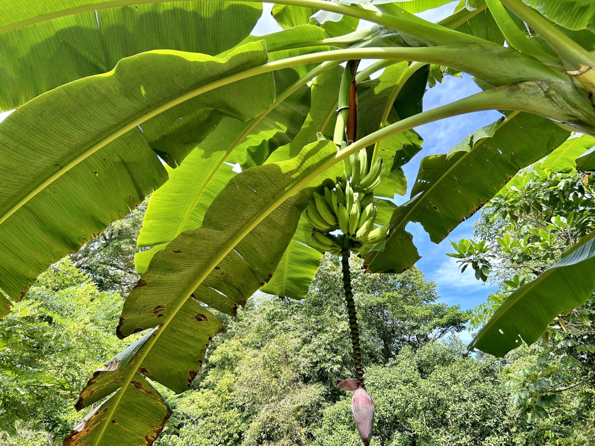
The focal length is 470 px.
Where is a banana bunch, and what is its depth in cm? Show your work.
Pixel: (344, 219)
Edges: (307, 206), (386, 234)
Size in pixels = sqrt((386 - 307)**2 + (234 - 206)**2) = 84 px
Actual size ~ 32.1 cm
Depth = focal length * actual size / size in pixels = 470 * 32.1 / 84 = 179.6 cm
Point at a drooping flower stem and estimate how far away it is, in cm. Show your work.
Pixel: (352, 318)
Edges: (344, 250), (361, 387)
Size in pixels = sqrt((361 - 344)**2 + (387 - 250)**2) = 138 px
Actual size ~ 42.7 cm
Depth = focal length * actual size / size in pixels = 470 * 42.7 / 138 = 145.4 cm
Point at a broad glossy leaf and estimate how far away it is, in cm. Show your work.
Pixel: (221, 259)
Edges: (142, 364), (320, 142)
Size in pixels = sqrt((320 - 142)**2 + (364 - 142)**2) = 285 px
Actual size ~ 111.0 cm
Depth = focal length * actual size / size in pixels = 470 * 111.0 / 285 = 183.1 cm
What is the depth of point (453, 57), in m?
1.45
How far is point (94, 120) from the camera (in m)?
1.64
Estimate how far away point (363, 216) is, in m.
1.83
